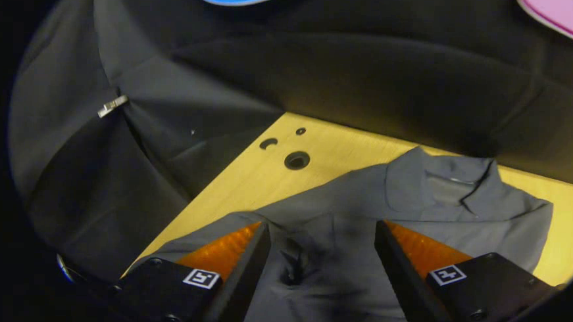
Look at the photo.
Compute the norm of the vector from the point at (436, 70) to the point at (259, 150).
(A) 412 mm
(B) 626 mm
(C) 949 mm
(A) 412 mm
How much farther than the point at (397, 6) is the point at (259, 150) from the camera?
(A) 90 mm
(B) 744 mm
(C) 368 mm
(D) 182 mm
(C) 368 mm
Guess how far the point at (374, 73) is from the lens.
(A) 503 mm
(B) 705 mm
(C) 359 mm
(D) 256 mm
(D) 256 mm
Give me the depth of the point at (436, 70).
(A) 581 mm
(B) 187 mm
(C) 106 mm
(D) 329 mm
(B) 187 mm
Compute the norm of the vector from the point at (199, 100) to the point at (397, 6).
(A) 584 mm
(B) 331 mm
(A) 584 mm
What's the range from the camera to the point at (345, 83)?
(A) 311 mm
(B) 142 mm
(A) 311 mm
